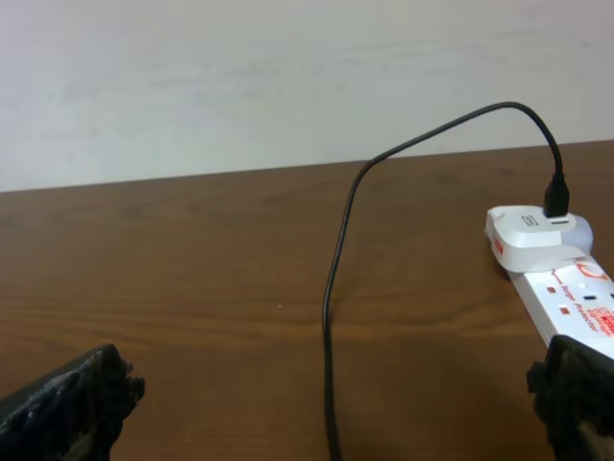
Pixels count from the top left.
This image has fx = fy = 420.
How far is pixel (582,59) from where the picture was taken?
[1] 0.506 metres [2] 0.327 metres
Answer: [1] 0.506 metres
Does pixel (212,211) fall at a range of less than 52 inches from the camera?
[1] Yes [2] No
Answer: [1] Yes
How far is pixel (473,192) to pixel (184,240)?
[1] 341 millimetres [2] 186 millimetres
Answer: [1] 341 millimetres
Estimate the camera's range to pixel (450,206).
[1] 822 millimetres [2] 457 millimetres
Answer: [2] 457 millimetres
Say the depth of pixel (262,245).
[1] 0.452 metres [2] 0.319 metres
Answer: [1] 0.452 metres
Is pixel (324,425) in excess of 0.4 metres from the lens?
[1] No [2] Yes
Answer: [1] No
